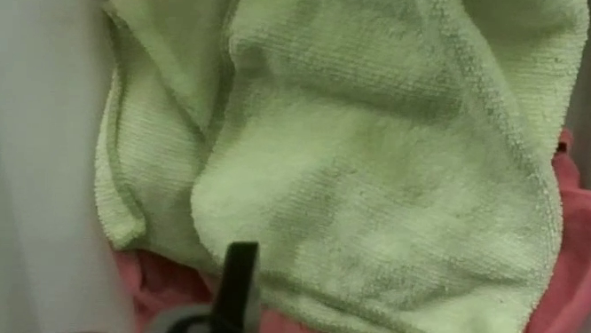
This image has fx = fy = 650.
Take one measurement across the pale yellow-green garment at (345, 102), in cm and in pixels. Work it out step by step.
True size: about 19.4 cm
Edges: (109, 85), (565, 118)
Apparent size = sqrt((565 - 109)^2 + (118 - 85)^2) = 457 px
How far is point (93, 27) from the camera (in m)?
0.287
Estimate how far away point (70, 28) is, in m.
0.275
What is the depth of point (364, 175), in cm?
26.1
